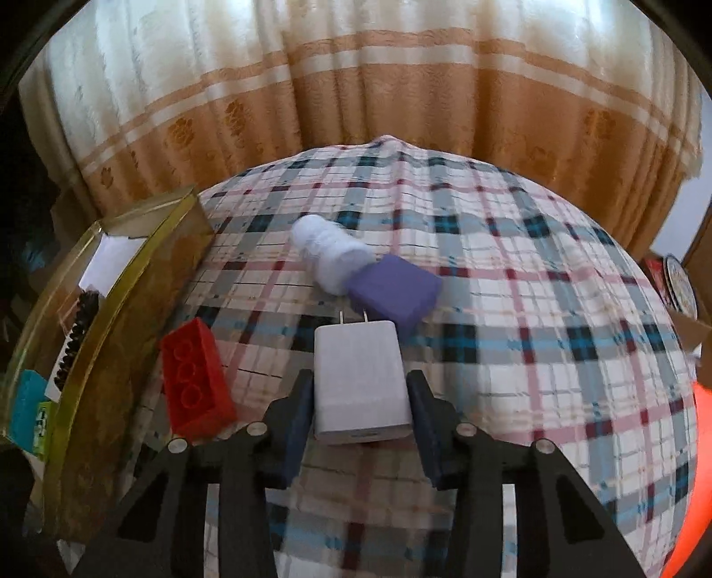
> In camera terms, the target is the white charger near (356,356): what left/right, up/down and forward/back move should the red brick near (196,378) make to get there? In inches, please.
right by 3.2, up by 0.6 and back by 0.2
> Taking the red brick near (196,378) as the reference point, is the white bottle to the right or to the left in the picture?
right
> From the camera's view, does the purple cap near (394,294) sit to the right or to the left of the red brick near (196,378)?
right
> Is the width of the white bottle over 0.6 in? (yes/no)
yes
